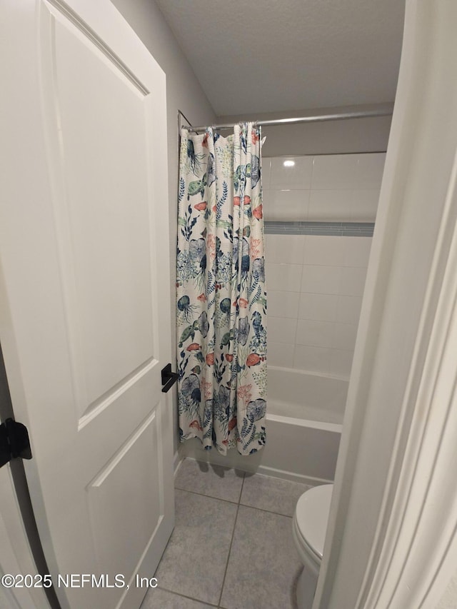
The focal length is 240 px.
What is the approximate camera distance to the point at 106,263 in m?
0.64

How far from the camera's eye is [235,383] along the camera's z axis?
1428mm

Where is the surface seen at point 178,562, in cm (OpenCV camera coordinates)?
(-23, 119, 112)

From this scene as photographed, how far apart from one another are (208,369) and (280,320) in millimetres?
965

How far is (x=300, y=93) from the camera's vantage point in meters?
1.56

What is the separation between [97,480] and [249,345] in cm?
88

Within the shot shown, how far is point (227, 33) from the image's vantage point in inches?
44.4

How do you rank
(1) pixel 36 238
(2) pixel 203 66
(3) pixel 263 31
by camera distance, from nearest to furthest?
(1) pixel 36 238 < (3) pixel 263 31 < (2) pixel 203 66

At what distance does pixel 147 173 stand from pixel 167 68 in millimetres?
757

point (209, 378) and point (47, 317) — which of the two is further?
point (209, 378)

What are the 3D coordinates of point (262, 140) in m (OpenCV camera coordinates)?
(0.18, -0.85, 1.26)

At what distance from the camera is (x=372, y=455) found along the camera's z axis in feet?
1.01

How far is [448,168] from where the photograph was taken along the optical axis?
22cm

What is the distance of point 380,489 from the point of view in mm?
285

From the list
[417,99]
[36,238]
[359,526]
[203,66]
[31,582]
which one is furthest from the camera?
[203,66]

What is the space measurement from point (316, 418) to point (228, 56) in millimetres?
2492

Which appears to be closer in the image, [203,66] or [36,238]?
[36,238]

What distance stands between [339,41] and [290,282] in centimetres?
141

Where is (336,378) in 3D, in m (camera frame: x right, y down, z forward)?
(0.92, 0.63, 2.07)

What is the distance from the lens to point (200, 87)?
1.50 m

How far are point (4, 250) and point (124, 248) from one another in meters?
0.31

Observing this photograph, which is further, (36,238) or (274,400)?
(274,400)

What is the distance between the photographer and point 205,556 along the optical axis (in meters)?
1.14
